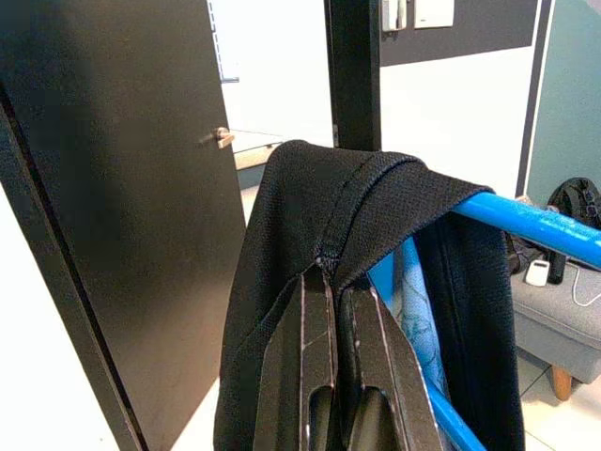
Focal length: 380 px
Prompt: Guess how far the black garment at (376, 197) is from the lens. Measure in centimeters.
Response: The camera is 9.5 cm from the black garment at (376, 197).

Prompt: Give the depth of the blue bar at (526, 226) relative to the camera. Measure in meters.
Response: 0.088 m.

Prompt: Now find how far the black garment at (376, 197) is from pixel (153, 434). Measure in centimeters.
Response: Looks like 115.4 cm.

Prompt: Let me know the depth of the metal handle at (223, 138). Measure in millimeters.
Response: About 1313 mm.

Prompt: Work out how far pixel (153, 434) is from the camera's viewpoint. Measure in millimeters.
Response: 1010 mm or so.

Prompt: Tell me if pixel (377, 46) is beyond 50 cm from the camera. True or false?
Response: true

